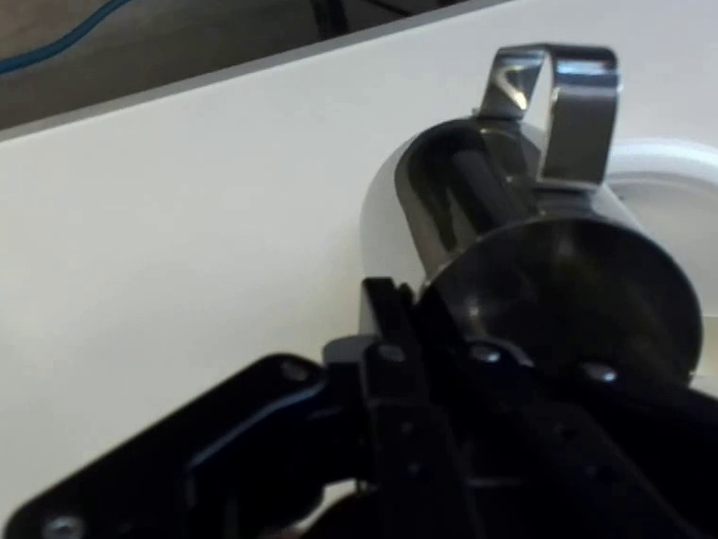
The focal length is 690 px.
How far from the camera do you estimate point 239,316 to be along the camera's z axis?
1.201 ft

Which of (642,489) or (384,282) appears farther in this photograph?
(384,282)

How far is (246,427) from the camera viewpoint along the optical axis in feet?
0.34

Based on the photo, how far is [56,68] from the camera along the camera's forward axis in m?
1.11

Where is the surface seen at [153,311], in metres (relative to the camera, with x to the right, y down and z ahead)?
(-0.109, 0.022, 0.359)

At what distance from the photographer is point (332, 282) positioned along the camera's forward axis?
36.5cm

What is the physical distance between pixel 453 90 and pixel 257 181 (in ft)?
0.34

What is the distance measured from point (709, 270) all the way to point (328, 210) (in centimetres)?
19.3

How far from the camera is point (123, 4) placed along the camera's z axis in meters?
1.10

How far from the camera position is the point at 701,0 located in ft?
1.10

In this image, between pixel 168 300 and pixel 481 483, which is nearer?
pixel 481 483

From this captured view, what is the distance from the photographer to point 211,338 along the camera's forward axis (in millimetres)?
369

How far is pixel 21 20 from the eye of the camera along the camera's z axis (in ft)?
3.62

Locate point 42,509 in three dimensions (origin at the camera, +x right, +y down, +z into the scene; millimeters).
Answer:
(-40, 31, 85)

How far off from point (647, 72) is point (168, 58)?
3.138ft

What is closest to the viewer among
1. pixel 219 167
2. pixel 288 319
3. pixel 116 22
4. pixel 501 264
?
pixel 501 264

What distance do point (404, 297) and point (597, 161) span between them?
60 mm
